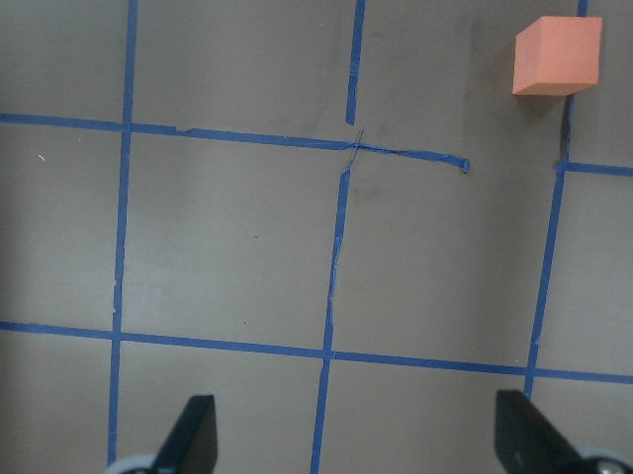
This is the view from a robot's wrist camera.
### how far do the fingers have to go forward to get to the orange cube located at (557, 53)
0.302 m

### Need to align with the orange cube located at (557, 53): what's my horizontal and vertical correction?
right 0.213 m, then up 0.205 m

